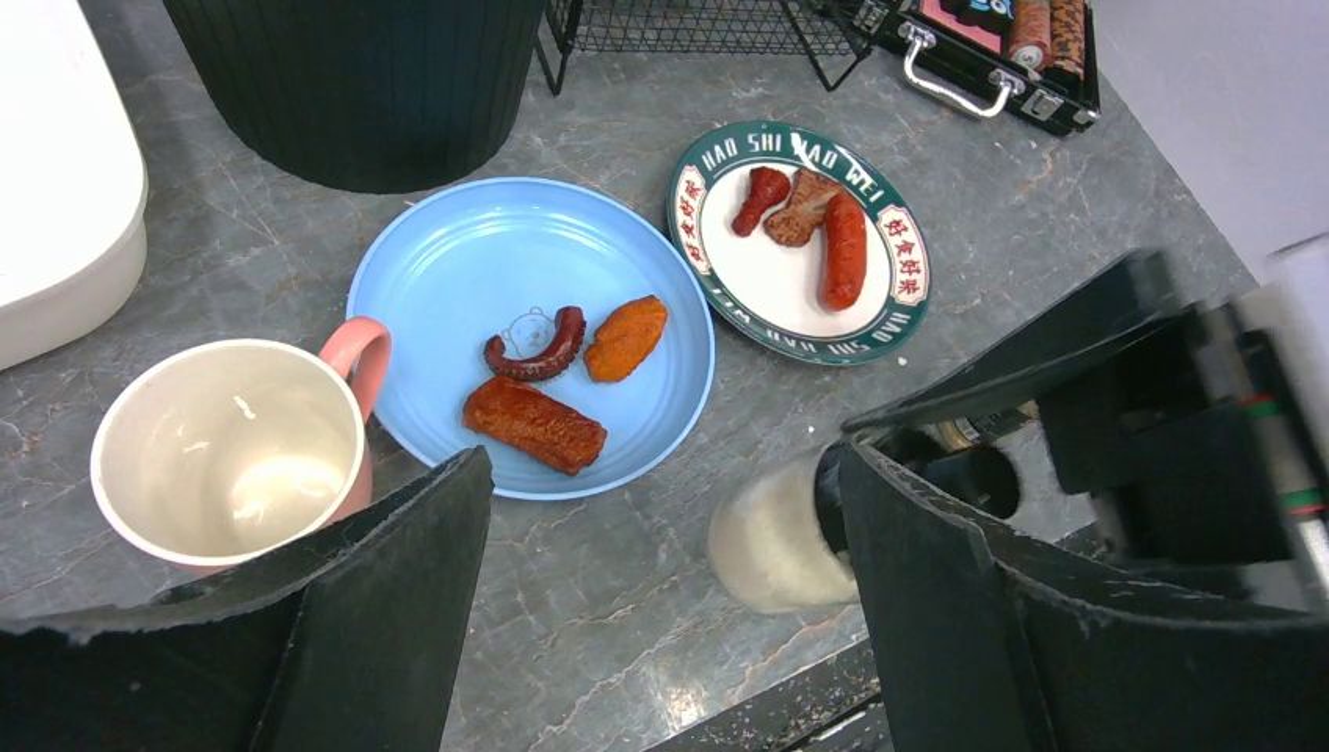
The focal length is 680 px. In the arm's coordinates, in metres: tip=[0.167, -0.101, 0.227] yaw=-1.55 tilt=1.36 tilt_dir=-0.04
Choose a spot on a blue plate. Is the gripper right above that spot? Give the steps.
Blue plate: pixel (510, 249)
Spot straight below the gripper: (542, 607)
Offset right in the image ≈ -0.039 m
Offset up in the image ≈ 0.203 m
Image right, in the arm's axes = (cos(yaw), sin(yaw)) = (cos(-1.55), sin(-1.55)) = (0.021, -1.000)
Image up, in the arm's axes = (-sin(yaw), cos(yaw)) = (1.000, 0.021)
Move = offset right × image right + offset up × image up = -0.039 × (0.021, -1.000) + 0.203 × (1.000, 0.021) = (0.202, 0.043) m
Goal = tip + move = (0.167, -0.101) + (0.202, 0.043) = (0.369, -0.058) m
Distance to move = √(0.202² + 0.043²) = 0.207 m
Lined up (within 0.02 m)? 0.207 ≥ 0.02, so no
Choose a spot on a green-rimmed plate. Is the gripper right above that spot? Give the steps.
Green-rimmed plate: pixel (759, 278)
Spot straight below the gripper: (542, 607)
Offset right in the image ≈ 0.126 m
Offset up in the image ≈ 0.219 m
Image right, in the arm's axes = (cos(yaw), sin(yaw)) = (cos(-1.55), sin(-1.55)) = (0.021, -1.000)
Image up, in the arm's axes = (-sin(yaw), cos(yaw)) = (1.000, 0.021)
Move = offset right × image right + offset up × image up = 0.126 × (0.021, -1.000) + 0.219 × (1.000, 0.021) = (0.222, -0.121) m
Goal = tip + move = (0.167, -0.101) + (0.222, -0.121) = (0.389, -0.222) m
Distance to move = √(0.222² + (-0.121)²) = 0.253 m
Lined up (within 0.02 m)? 0.253 ≥ 0.02, so no
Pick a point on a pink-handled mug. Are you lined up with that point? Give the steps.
Pink-handled mug: pixel (232, 466)
Spot straight below the gripper: (542, 607)
Offset right in the image ≈ -0.142 m
Offset up in the image ≈ 0.048 m
Image right, in the arm's axes = (cos(yaw), sin(yaw)) = (cos(-1.55), sin(-1.55)) = (0.021, -1.000)
Image up, in the arm's axes = (-sin(yaw), cos(yaw)) = (1.000, 0.021)
Move = offset right × image right + offset up × image up = -0.142 × (0.021, -1.000) + 0.048 × (1.000, 0.021) = (0.045, 0.143) m
Goal = tip + move = (0.167, -0.101) + (0.045, 0.143) = (0.212, 0.042) m
Distance to move = √(0.045² + 0.143²) = 0.150 m
Lined up (within 0.02 m)? 0.150 ≥ 0.02, so no
